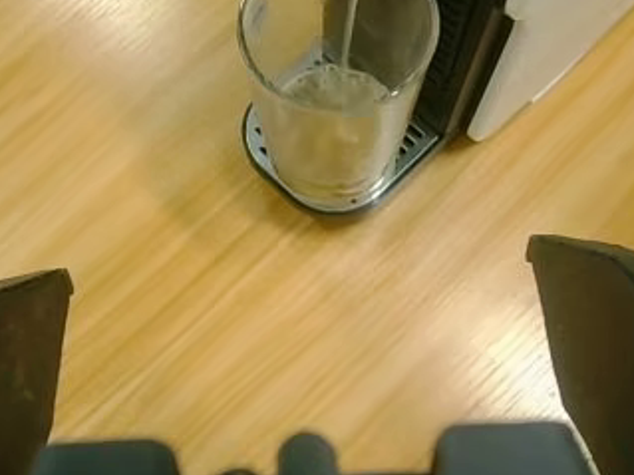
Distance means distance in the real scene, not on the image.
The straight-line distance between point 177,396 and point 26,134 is one hundred seventy-two millimetres.
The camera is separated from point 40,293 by one hundred six millimetres.
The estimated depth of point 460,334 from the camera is two hundred ninety-two millimetres.
